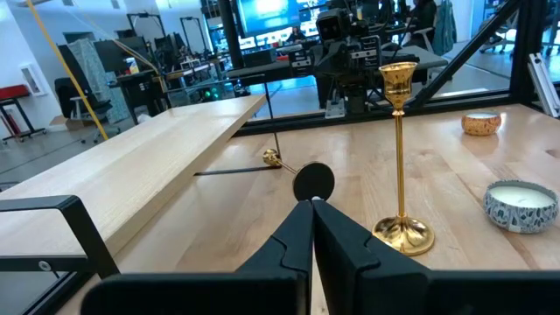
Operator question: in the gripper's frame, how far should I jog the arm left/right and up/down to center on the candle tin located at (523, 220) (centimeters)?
right: 23.7 / down: 10.0
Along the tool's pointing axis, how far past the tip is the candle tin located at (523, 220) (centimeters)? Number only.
15.4
